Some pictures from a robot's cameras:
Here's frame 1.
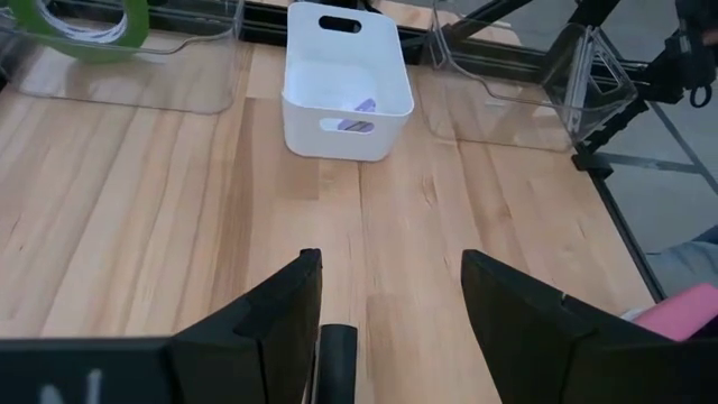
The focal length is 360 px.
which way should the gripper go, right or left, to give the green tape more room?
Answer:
right
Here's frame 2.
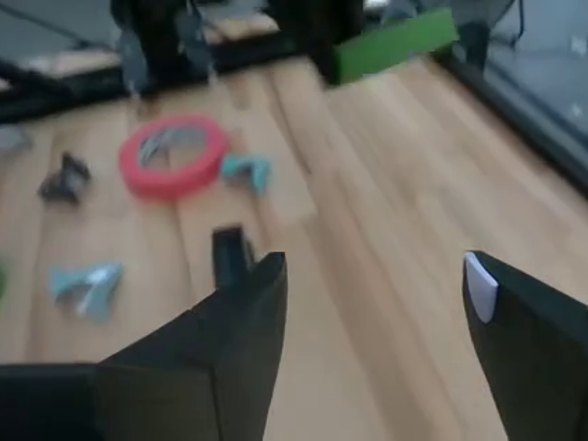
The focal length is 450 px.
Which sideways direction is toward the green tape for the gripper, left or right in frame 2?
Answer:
right
